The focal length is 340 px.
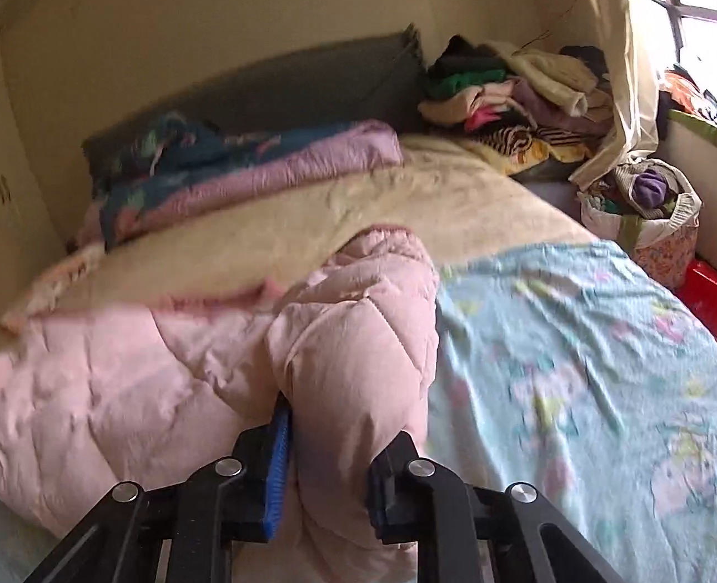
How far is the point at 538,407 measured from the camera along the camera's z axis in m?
0.262

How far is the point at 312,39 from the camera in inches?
63.44

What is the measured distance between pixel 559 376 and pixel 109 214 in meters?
1.554

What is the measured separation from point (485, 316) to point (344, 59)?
1767 mm

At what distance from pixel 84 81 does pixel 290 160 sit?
6.442 ft

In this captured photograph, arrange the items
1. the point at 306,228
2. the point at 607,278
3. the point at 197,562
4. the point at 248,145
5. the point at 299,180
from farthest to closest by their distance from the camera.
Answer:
the point at 248,145 → the point at 299,180 → the point at 306,228 → the point at 607,278 → the point at 197,562

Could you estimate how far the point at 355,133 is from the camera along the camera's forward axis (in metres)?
1.126

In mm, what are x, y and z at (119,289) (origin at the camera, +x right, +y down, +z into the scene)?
(-604, -15, 715)

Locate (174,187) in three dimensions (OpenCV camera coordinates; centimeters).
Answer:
(-67.5, -40.4, 109.7)

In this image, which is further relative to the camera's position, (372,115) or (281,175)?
(372,115)

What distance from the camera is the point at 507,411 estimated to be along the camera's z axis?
10.60 inches

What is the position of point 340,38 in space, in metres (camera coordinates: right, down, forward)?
(-0.060, -1.511, 1.617)

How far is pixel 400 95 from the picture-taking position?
5.370 ft

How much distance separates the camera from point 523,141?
1228 mm

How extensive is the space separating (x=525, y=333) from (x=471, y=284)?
4.68 inches

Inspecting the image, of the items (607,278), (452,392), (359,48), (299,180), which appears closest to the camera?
(452,392)

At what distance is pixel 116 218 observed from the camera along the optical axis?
1101 mm

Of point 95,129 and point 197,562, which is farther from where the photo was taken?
point 95,129

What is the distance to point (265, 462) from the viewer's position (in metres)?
0.071

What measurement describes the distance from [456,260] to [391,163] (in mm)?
685

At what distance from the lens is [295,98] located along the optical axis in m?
1.616

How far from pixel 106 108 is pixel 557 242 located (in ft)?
8.446

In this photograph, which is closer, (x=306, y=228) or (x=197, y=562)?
(x=197, y=562)
